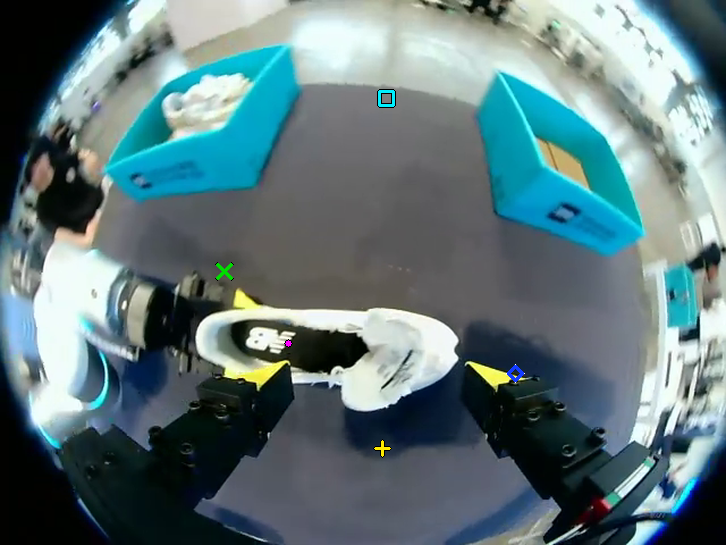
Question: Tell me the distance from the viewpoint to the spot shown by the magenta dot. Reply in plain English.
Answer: The z-distance from the camera to the spot shown by the magenta dot is 255 mm.

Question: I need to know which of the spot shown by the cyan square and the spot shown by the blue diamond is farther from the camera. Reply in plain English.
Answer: Of the spot shown by the cyan square and the spot shown by the blue diamond, the one farther from the camera is the spot shown by the cyan square.

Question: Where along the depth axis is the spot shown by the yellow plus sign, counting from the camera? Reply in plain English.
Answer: The camera's distance to the spot shown by the yellow plus sign comes out to 268 mm.

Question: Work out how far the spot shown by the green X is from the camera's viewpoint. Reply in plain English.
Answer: Relative to the camera, the spot shown by the green X sits at a depth of 303 mm.

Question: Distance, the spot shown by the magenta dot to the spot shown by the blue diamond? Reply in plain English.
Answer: From the spot shown by the magenta dot to the spot shown by the blue diamond it is 328 mm.

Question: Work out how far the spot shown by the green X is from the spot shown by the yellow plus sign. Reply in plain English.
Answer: Between the spot shown by the green X and the spot shown by the yellow plus sign, the distance is 341 mm.

